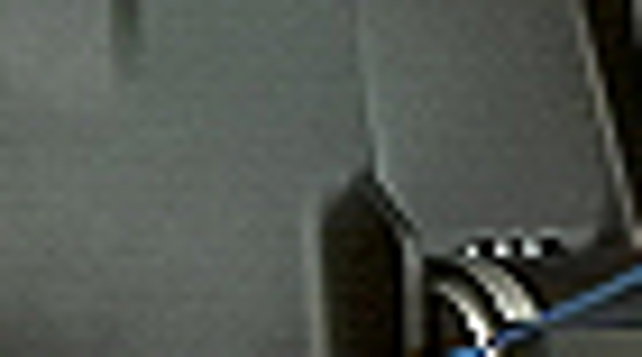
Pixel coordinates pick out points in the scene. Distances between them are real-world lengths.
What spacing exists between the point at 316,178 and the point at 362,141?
0.114 ft

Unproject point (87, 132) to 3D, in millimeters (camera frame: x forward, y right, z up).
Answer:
(416, -120, 24)

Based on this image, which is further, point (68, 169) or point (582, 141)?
point (582, 141)

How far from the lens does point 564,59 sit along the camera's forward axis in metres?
0.571

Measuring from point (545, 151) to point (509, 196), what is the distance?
4.5cm

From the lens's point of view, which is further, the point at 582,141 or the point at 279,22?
the point at 582,141

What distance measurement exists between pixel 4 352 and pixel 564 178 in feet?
1.158

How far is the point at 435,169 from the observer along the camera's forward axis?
0.506m

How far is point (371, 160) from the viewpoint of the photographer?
461 millimetres

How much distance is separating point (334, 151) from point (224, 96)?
6.7 centimetres

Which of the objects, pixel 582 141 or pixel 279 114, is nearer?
pixel 279 114

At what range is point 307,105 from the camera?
0.457 m

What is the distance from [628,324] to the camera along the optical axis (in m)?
0.347

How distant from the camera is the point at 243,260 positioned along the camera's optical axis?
0.425 m

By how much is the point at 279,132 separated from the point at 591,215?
0.219 meters

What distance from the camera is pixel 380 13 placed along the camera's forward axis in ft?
1.719

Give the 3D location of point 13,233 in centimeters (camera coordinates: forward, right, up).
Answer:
(39.4, -15.1, -2.7)

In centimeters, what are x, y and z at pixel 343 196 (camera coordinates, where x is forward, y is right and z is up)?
(45.0, 1.1, -1.0)

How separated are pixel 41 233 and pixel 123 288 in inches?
1.94

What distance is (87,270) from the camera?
401mm

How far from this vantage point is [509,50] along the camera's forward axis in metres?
0.557
